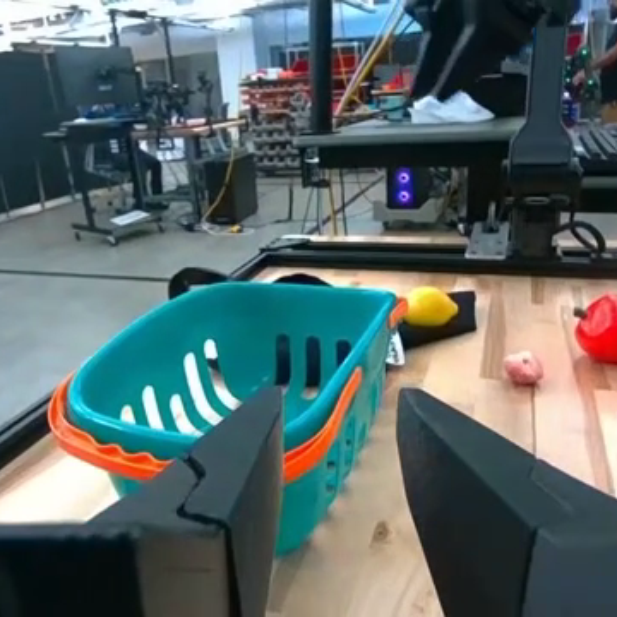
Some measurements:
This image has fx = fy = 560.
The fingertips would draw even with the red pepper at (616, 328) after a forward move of 341 mm.
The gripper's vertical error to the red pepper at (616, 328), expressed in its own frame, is 116 mm down.
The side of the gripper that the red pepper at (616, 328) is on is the right.
